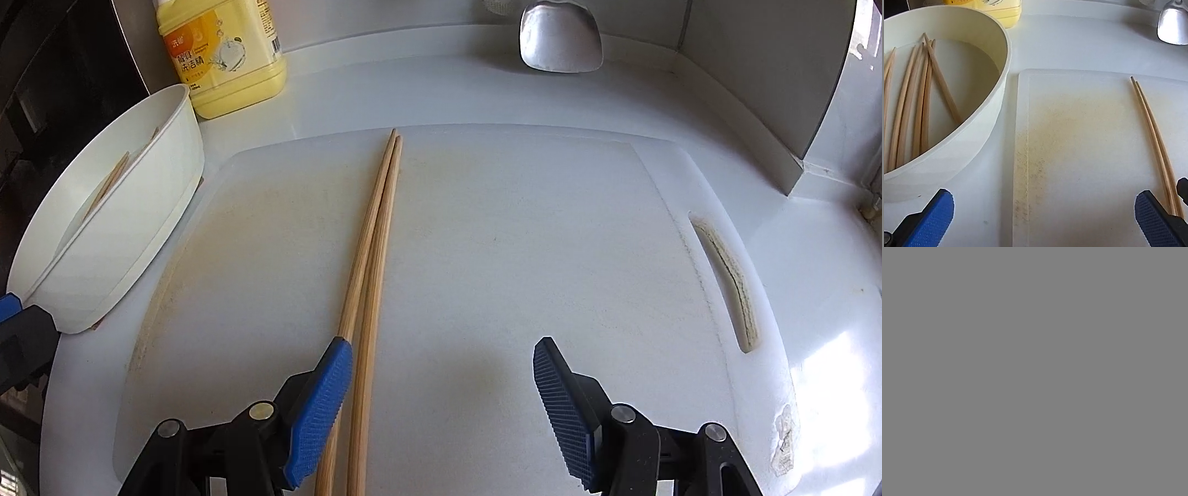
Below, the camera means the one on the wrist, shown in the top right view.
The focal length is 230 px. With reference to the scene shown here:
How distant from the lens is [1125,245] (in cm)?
17.1

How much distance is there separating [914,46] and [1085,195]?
0.327 metres

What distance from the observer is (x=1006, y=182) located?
0.217m

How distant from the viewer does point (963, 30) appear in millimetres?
308

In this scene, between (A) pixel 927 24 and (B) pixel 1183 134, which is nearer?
(B) pixel 1183 134

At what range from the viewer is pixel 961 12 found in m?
0.289

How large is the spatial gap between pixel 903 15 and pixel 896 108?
0.164 meters

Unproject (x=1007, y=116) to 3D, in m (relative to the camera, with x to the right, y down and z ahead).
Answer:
(-0.034, -0.008, 0.265)

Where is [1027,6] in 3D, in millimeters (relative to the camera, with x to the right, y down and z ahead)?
(-19, -241, 422)

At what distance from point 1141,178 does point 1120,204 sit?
0.038 metres

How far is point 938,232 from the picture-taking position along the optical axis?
8.5cm

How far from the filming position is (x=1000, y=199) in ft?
0.681

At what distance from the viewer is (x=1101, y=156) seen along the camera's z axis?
0.744ft

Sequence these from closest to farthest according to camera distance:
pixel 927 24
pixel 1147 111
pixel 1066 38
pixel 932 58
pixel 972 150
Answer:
pixel 972 150
pixel 1147 111
pixel 932 58
pixel 927 24
pixel 1066 38

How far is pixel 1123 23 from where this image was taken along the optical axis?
44.4 centimetres

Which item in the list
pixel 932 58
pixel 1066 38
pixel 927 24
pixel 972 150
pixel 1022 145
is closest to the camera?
pixel 972 150

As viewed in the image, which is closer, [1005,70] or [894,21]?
[1005,70]

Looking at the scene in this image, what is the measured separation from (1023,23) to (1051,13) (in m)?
0.072

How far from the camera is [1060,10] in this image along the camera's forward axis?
43.1 centimetres

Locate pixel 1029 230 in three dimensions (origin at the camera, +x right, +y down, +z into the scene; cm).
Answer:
(-0.6, 9.3, 18.1)

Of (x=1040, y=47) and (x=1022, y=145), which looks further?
(x=1040, y=47)

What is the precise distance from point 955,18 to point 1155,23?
437mm

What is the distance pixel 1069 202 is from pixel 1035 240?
0.047 metres
